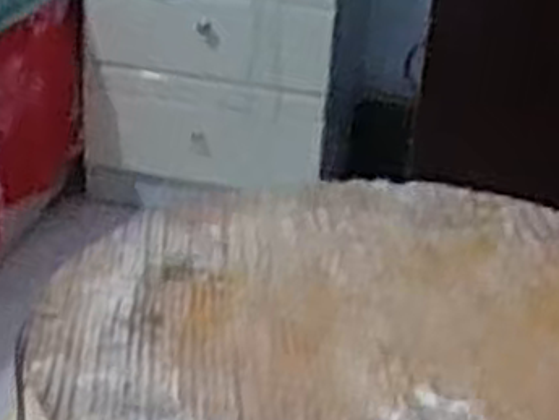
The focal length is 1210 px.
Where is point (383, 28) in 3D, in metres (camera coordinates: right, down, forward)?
(0.198, -0.345, 2.338)

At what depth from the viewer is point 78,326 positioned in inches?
23.40

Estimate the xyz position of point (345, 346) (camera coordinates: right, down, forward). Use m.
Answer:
(0.032, 0.066, 0.585)

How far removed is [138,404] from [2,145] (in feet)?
4.512

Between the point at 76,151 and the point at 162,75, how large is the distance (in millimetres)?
213

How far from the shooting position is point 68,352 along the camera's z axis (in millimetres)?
574

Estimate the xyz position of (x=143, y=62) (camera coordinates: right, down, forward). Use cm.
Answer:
(-23.4, -25.3, 212.5)

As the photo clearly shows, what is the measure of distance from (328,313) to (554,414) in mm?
132

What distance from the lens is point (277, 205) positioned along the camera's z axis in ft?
2.426

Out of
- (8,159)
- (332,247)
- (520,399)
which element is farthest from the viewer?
(8,159)

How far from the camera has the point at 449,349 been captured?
0.582m

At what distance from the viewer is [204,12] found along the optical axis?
2.093m

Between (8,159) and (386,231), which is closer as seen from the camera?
(386,231)

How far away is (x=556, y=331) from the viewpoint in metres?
0.608

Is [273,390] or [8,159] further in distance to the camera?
[8,159]

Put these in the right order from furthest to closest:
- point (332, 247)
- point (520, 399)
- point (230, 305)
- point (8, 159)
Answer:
point (8, 159) > point (332, 247) > point (230, 305) > point (520, 399)

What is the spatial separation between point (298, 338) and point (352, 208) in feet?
0.541

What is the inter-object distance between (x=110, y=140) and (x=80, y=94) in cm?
9.4

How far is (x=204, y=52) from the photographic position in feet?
6.922

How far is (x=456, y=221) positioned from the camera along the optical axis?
0.729 meters

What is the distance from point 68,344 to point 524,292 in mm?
243

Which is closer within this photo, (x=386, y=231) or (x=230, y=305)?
(x=230, y=305)

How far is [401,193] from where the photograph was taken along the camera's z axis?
2.509ft
